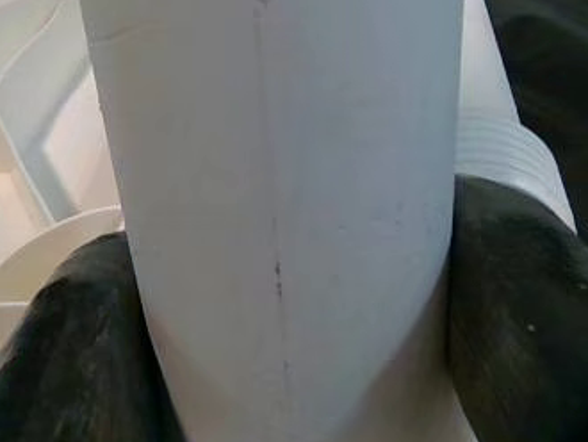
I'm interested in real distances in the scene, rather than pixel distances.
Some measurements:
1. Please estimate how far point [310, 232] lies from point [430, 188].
0.5 inches
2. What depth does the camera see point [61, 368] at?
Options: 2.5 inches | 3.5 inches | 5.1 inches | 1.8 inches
2.5 inches
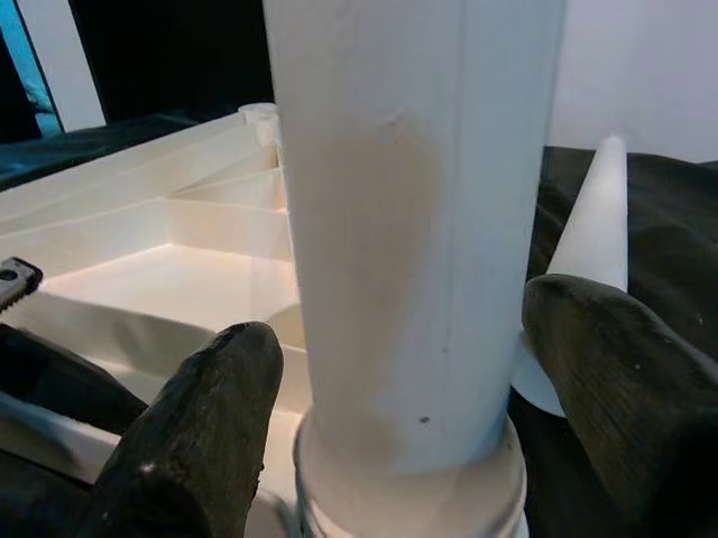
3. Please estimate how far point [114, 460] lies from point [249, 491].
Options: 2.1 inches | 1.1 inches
1.1 inches
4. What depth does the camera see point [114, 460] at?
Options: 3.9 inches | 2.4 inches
2.4 inches
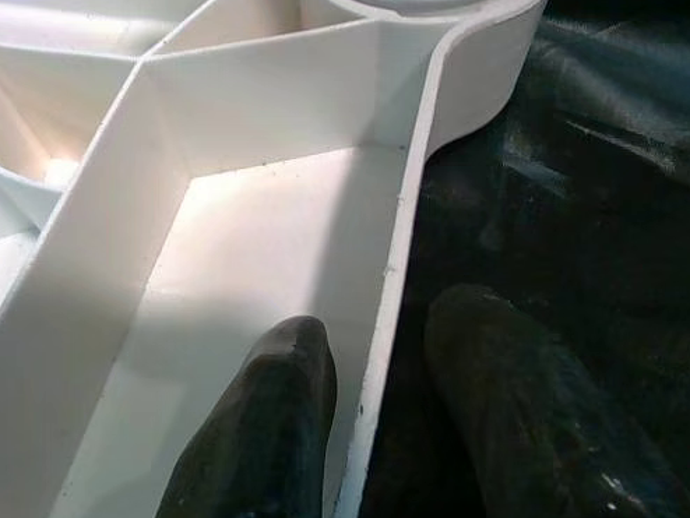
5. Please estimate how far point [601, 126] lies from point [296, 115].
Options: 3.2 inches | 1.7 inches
3.2 inches
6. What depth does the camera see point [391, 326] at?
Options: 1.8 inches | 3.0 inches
3.0 inches
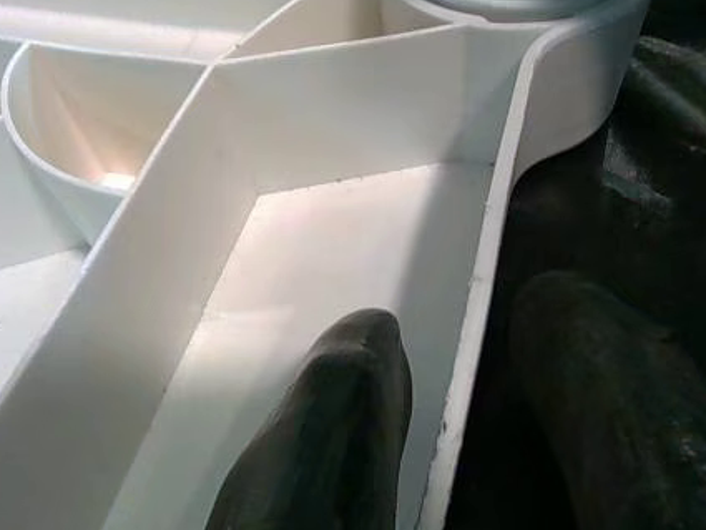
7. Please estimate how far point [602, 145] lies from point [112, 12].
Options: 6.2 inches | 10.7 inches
6.2 inches
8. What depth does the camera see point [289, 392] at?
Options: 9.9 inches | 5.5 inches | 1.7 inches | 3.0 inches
3.0 inches
